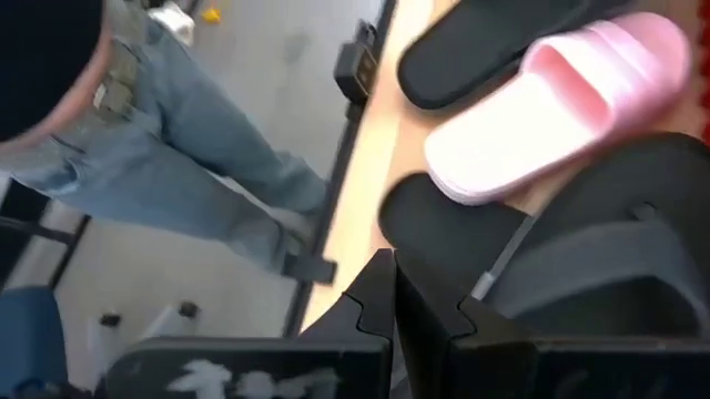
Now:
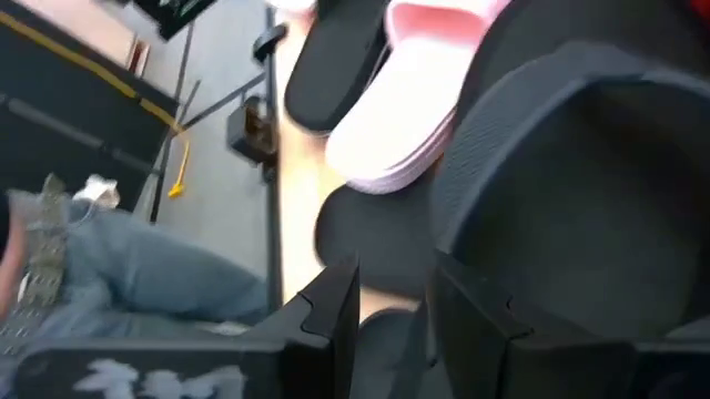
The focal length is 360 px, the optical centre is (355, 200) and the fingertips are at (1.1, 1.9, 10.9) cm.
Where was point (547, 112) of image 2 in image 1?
[614, 278]
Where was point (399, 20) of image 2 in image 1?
[539, 56]
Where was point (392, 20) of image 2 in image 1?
[534, 53]
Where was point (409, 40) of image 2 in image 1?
[536, 76]
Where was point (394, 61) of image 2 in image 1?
[515, 88]
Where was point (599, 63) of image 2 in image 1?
[666, 264]
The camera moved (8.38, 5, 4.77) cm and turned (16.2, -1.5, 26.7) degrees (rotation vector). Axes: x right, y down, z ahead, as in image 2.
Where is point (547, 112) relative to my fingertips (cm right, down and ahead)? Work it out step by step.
Match in image 1: (614, 278)
Lens distortion: small
With the camera's turn undone = (614, 278) rotated by (-16.2, 1.5, -26.7) degrees = (675, 249)
Parallax in y = 249 - 112 = 137 px
Pixels from centre = 249 - 200 = 49 px
Depth = (focal length · move down - pixels from centre · move ahead) / parallax = (360 · 5 - 49 · 4.77) / 137 = (1800 - 233.73) / 137 = 1566.27 / 137 = 11.4 cm
Right of the camera = (x - centre x) · depth / focal length = (547 - 355) · 11.4 / 360 = 6.1 cm
Down from the camera = (y - centre y) · depth / focal length = (112 - 200) · 11.4 / 360 = -2.8 cm
From the fingertips = (right, down, depth) - fingertips = (6.1, -2.8, 11.4) - (1.1, 1.9, 10.9) = (5.0, -4.7, 0.5) cm
Between the fingers? no
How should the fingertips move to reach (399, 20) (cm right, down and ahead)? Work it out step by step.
Match in image 1: (539, 56)
Lens distortion: small
With the camera's turn undone = (539, 56) rotated by (-16.2, 1.5, -26.7) degrees = (477, 99)
Parallax in y = 99 - 20 = 79 px
Pixels from centre = 99 - 200 = -101 px
Depth = (focal length · move down - pixels from centre · move ahead) / parallax = (360 · 5 - (-101) · 4.77) / 79 = (1800 - (-481.77)) / 79 = 2281.77 / 79 = 28.9 cm
Right of the camera ≈ 3.6 cm
Down from the camera ≈ -14.6 cm
From the fingertips = (right, down, depth) - fingertips = (3.6, -14.6, 28.9) - (1.1, 1.9, 10.9) = (2.5, -16.5, 18.0) cm
Between the fingers? no
